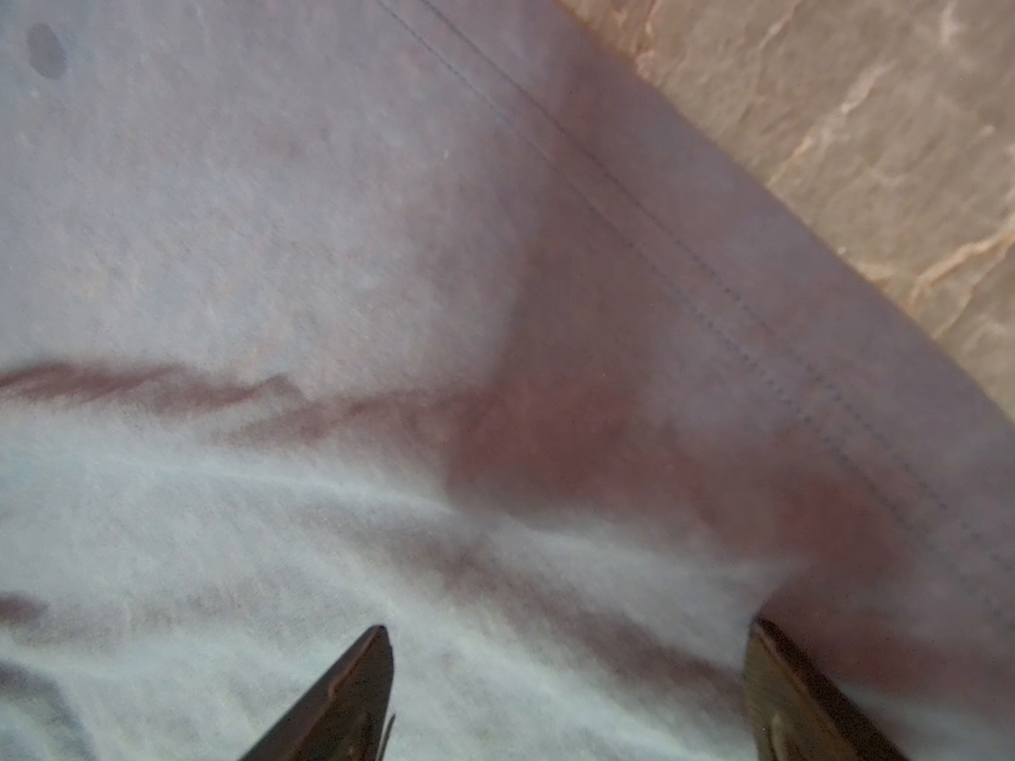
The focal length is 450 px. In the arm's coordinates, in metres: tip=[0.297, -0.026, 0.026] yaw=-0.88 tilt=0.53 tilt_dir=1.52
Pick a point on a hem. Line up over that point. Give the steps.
Hem: pixel (833, 394)
Where the gripper would land: (585, 608)
Error right in the picture ≈ 0.049 m
Error up in the picture ≈ 0.052 m
Picture right, in the arm's axes = (cos(yaw), sin(yaw)) = (cos(-0.88), sin(-0.88)) = (0.637, -0.771)
Picture up, in the arm's axes = (-sin(yaw), cos(yaw)) = (0.771, 0.637)
Move = error right × picture right + error up × picture up = 0.049 × (0.637, -0.771) + 0.052 × (0.771, 0.637) = (0.071, -0.005) m
Goal = tip + move = (0.297, -0.026) + (0.071, -0.005) = (0.368, -0.031) m
Distance to move = √(0.071² + (-0.005)²) = 0.071 m
Lined up already (within 0.02 m)? 0.071 ≥ 0.02, so no
